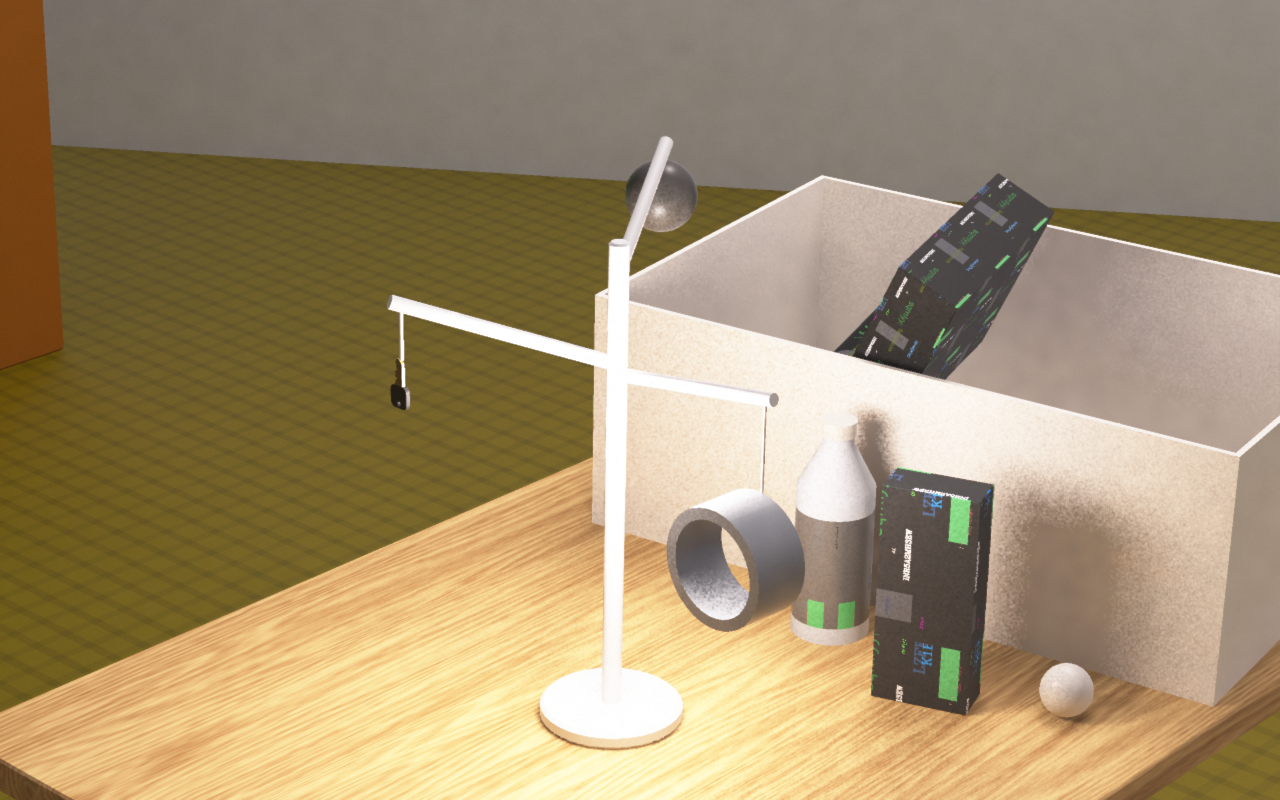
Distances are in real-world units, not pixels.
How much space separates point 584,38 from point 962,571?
3175 millimetres

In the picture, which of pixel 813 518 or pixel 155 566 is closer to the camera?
pixel 813 518

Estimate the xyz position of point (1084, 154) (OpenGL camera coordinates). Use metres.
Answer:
(0.792, 0.437, -5.363)

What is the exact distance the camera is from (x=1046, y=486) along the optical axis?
2.439 metres

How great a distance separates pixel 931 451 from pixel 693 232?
2788 millimetres

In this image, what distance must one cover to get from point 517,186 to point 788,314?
2570mm

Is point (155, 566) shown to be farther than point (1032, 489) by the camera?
Yes

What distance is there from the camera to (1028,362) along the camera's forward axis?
113.15 inches

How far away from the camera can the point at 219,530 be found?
13.491 feet

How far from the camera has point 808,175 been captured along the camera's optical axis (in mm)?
5449

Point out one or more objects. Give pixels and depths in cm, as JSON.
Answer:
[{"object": "box", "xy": [931, 590], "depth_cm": 236.8}]

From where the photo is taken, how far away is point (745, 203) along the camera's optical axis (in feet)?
17.714

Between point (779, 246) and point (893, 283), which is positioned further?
point (779, 246)

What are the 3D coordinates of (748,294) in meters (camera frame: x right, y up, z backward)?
(0.103, 0.100, -2.857)

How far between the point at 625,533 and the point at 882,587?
0.374m

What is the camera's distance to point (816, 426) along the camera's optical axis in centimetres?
254.5

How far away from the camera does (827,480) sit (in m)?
2.455

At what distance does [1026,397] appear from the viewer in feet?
9.474
